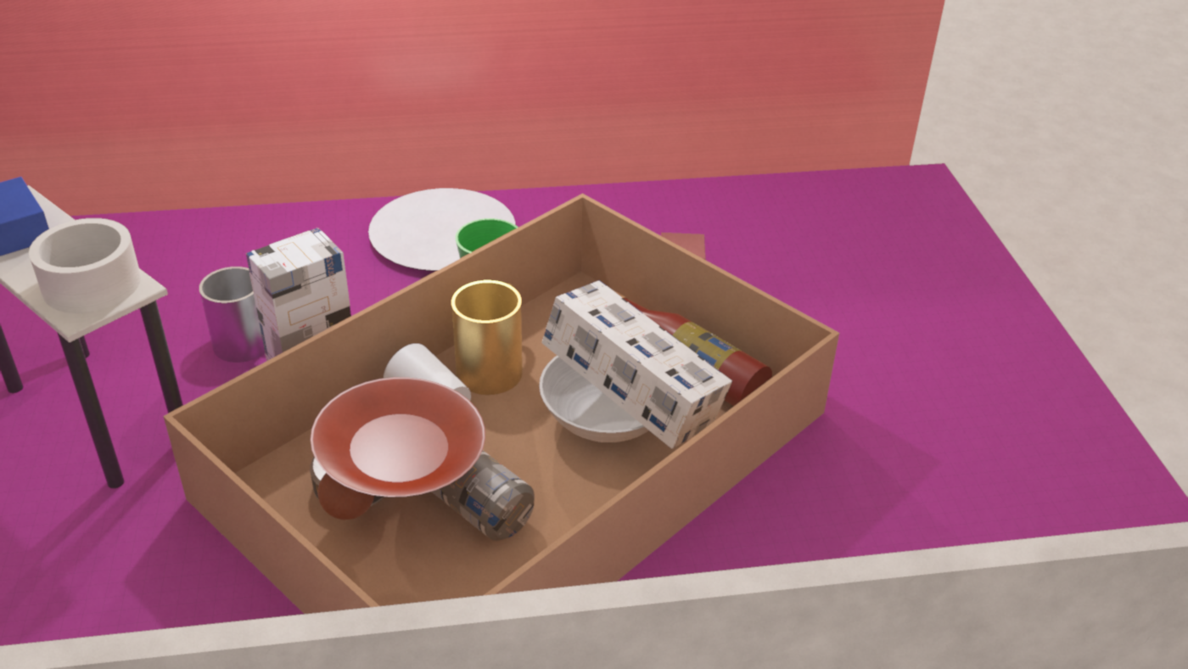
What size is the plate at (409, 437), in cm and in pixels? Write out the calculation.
Physical span ≈ 17.4 cm
Endpoints: (311, 437), (484, 437)
Span in the image = 484 - 311 = 173 px
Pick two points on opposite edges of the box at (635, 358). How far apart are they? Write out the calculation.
Physical span ≈ 9.5 cm
Endpoints: (607, 396), (659, 327)
Span in the image = √((659 - 607)² + (396 - 327)²) = 86 px
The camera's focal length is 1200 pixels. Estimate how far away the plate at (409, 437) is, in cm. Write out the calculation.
Depth = focal length · physical span / span in the image = 1200 · 17.4 / 173 = 120.7 cm
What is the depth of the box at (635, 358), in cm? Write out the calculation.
Depth = focal length · physical span / span in the image = 1200 · 9.5 / 86 = 132.6 cm
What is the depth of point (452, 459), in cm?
121.3
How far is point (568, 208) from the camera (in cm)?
152.5
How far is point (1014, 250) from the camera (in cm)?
332.3
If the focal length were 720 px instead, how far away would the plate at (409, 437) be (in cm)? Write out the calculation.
Depth = focal length · physical span / span in the image = 720 · 17.4 / 173 = 72.4 cm
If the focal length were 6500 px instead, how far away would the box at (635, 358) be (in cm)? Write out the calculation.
Depth = focal length · physical span / span in the image = 6500 · 9.5 / 86 = 718.0 cm
